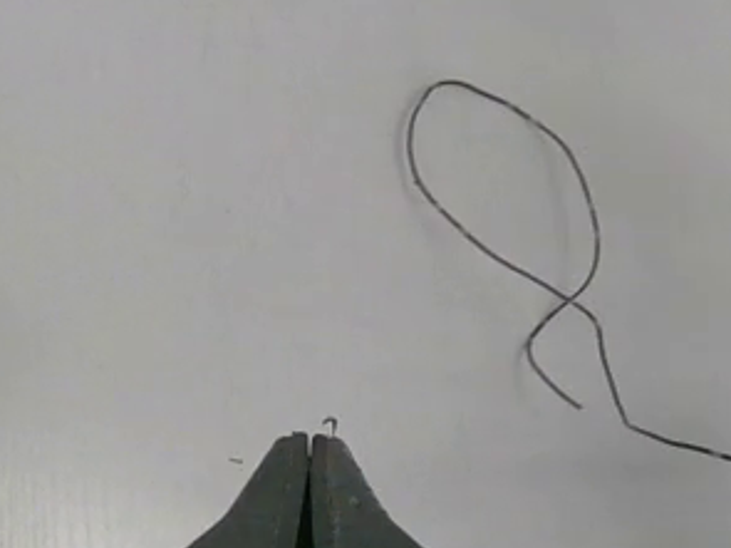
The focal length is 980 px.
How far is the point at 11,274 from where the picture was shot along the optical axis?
0.876 ft

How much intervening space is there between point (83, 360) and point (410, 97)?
17.8cm

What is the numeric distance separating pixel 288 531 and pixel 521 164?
33.4 cm

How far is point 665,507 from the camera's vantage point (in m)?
0.415

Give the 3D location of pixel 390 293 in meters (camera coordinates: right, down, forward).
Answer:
(0.008, 0.007, 0.352)

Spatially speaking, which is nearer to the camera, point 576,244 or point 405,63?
point 405,63

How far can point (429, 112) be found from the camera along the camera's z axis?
0.393 metres

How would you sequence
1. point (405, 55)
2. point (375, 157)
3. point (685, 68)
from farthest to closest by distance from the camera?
point (685, 68), point (405, 55), point (375, 157)

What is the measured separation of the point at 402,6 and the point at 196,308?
0.169m

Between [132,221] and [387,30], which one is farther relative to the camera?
[387,30]

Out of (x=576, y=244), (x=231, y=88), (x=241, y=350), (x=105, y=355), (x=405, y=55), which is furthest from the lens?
(x=576, y=244)

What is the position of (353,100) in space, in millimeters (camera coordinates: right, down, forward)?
(-5, -64, 369)

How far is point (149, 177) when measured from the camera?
304 millimetres

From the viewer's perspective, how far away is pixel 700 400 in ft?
1.480

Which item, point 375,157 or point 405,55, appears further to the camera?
point 405,55

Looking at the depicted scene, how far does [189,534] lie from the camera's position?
0.277 meters

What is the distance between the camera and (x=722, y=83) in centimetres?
54.9

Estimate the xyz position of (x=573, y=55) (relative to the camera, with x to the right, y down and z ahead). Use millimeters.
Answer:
(97, -101, 468)

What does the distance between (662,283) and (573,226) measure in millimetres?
62

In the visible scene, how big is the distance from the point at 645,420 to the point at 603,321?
0.153 feet

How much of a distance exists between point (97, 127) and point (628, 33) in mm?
306

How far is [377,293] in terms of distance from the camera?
0.348 meters

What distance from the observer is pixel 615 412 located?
0.412 meters
